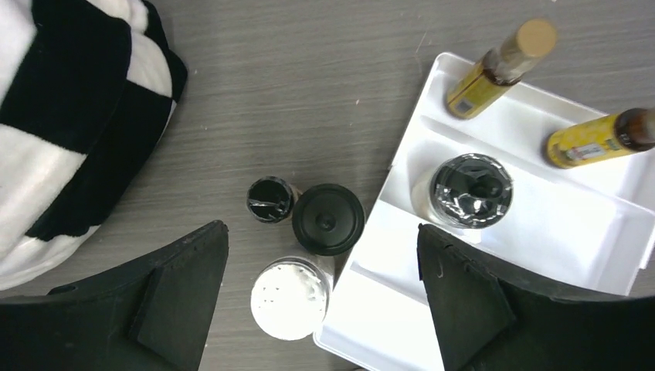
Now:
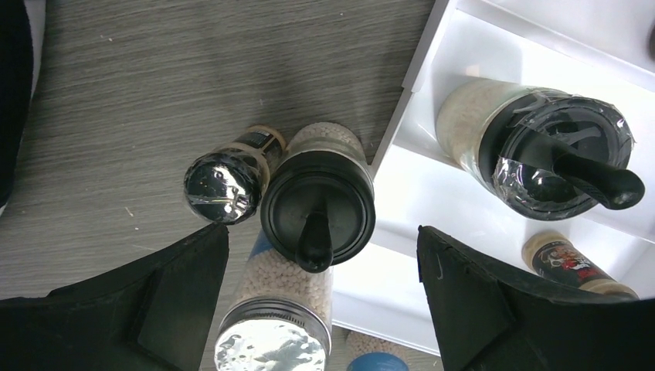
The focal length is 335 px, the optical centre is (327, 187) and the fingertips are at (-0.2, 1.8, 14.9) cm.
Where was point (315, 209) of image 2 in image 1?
[326, 211]
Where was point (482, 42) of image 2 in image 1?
[439, 149]
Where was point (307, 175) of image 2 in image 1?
[322, 191]
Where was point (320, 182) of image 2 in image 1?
[330, 195]
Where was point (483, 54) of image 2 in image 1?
[440, 154]
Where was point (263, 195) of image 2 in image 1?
[295, 204]
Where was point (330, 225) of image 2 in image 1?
[335, 224]
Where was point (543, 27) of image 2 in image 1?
[473, 137]
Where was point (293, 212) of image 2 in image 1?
[312, 213]
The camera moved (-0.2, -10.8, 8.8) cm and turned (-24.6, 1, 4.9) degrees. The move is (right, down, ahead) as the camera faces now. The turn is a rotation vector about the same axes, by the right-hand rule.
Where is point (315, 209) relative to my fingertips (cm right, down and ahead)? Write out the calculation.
Match in image 1: (326, 211)
Lens distortion: small
With the camera's turn undone = (326, 211) rotated by (24.6, -1, -4.9) degrees = (315, 62)
Disparity in y = 62 - 209 = -147 px
Pixels from centre = 62 - 187 = -125 px
Depth = (focal length × move down - pixels from centre × move ahead) / disparity = (335 × (-10.8) - (-125) × 8.8) / (-147) = (-3618 - (-1100)) / (-147) = -2518 / (-147) = 17.1 cm
Right of the camera = (x - centre x) × depth / focal length = (315 - 327) × 17.1 / 335 = -0.6 cm
Down from the camera = (y - centre y) × depth / focal length = (209 - 187) × 17.1 / 335 = 1.1 cm
Offset = (right, down, depth) - fingertips = (-0.6, 1.1, 17.1) - (-0.2, 1.8, 14.9) = (-0.4, -0.7, 2.2) cm
Between the fingers? no
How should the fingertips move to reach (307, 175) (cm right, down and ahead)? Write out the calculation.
Match in image 1: (322, 191)
Lens distortion: small
With the camera's turn undone = (322, 191) rotated by (24.6, -1, -4.9) degrees = (309, 39)
Disparity in y = 39 - 175 = -136 px
Pixels from centre = 39 - 187 = -148 px
Depth = (focal length × move down - pixels from centre × move ahead) / disparity = (335 × (-10.8) - (-148) × 8.8) / (-136) = (-3618 - (-1302.4)) / (-136) = -2315.6 / (-136) = 17.0 cm
Right of the camera = (x - centre x) × depth / focal length = (307 - 327) × 17.0 / 335 = -1.0 cm
Down from the camera = (y - centre y) × depth / focal length = (175 - 187) × 17.0 / 335 = -0.6 cm
Offset = (right, down, depth) - fingertips = (-1.0, -0.6, 17.0) - (-0.2, 1.8, 14.9) = (-0.8, -2.4, 2.1) cm
Between the fingers? no
